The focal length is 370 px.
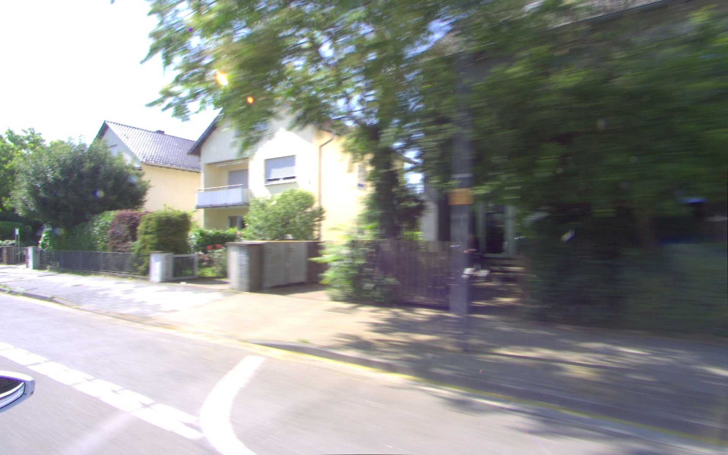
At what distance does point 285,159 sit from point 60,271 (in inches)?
434

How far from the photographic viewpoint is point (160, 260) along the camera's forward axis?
1209 cm

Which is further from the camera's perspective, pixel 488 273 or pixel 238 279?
pixel 488 273

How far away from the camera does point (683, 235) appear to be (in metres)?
6.47

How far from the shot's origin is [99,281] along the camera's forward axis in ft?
40.2

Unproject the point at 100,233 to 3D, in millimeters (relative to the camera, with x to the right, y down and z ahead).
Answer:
(-10798, -27, 15221)

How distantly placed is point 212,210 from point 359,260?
18.4 m

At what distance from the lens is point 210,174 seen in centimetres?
2362

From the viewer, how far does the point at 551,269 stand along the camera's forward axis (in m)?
6.07

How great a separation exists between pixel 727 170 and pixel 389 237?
208 inches

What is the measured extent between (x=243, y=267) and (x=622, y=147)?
8.40m

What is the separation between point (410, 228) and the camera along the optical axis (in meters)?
9.70

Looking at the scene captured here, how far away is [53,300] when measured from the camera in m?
9.45

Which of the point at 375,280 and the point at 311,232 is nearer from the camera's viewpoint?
the point at 375,280

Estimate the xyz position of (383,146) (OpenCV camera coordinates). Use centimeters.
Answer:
(34, -148, 648)

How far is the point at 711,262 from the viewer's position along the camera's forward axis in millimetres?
4960

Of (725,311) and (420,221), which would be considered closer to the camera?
(725,311)

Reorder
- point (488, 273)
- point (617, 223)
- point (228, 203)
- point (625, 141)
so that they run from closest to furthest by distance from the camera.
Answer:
point (625, 141)
point (617, 223)
point (488, 273)
point (228, 203)

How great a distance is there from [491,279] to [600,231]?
14.7 ft

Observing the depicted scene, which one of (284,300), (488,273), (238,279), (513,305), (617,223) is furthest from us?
(488,273)

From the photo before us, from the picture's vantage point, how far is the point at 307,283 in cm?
1163

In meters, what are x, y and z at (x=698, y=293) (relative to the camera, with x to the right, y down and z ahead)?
(4.52, 0.77, 5.04)

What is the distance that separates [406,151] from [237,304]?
5.03 meters
